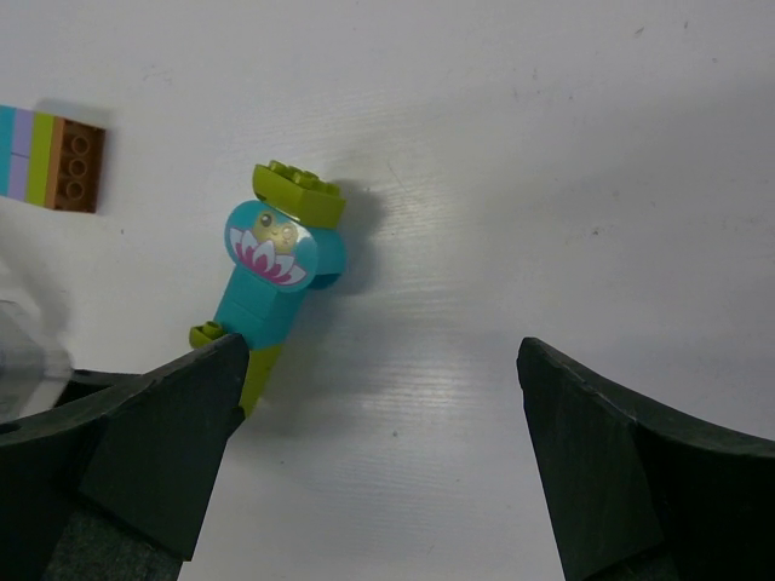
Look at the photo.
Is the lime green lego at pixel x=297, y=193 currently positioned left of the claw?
Yes.
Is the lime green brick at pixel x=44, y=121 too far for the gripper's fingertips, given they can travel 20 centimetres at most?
Yes.
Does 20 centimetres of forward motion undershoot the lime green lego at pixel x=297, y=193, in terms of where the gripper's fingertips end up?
No.
